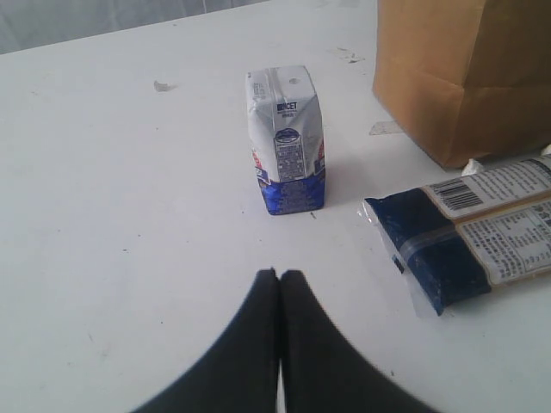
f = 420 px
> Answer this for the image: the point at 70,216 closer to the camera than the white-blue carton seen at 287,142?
no
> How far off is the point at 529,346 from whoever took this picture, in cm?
around 23.5 cm
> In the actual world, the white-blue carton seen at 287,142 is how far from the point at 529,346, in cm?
around 18.3 cm
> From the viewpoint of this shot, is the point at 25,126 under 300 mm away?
no
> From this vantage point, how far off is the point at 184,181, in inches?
around 14.6 in
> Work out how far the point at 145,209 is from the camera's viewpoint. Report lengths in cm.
around 34.9 cm
